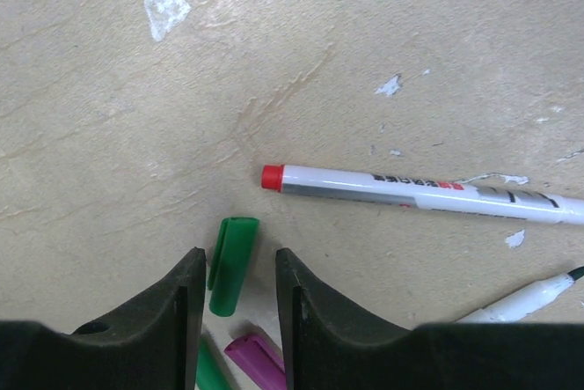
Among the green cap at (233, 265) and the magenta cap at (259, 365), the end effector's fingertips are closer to the green cap.
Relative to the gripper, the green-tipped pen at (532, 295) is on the right.
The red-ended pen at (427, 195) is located 7 centimetres from the end effector's fingertips.
